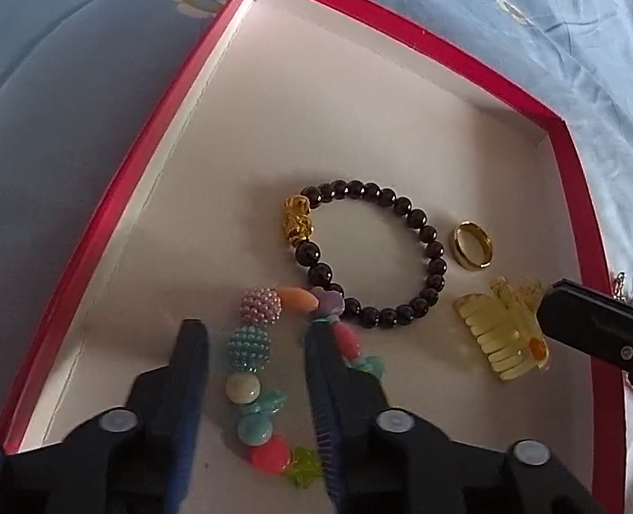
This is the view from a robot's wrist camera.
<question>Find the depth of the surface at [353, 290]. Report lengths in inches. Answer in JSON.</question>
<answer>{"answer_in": 6.4}</answer>
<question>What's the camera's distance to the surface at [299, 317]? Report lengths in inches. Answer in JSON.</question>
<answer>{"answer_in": 5.7}</answer>
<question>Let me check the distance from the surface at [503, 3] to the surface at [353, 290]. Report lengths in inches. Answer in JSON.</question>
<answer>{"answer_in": 14.3}</answer>
